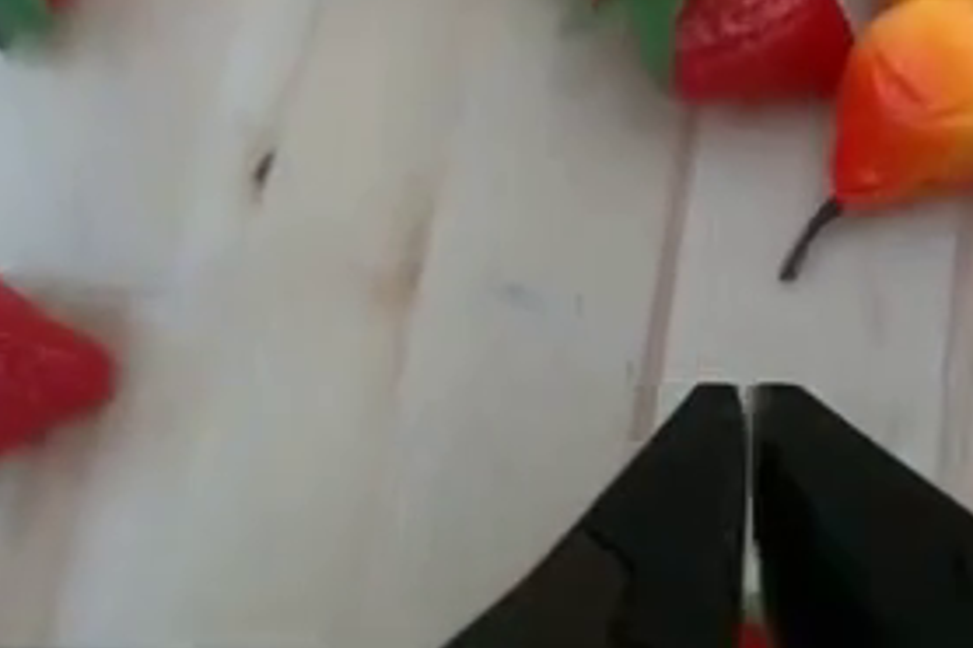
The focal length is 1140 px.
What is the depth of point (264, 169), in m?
0.203
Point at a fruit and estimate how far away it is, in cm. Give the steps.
Location: (929, 99)
Edge pixels: (854, 45), (927, 193)
Size in pixels = √((927 - 854)² + (193 - 45)²) = 165 px
Physical size ≈ 2.4 cm
Depth = focal length × physical size / size in pixels = 1140 × 2.4 / 165 = 16.6 cm
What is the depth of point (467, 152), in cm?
19.8
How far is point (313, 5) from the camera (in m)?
0.211
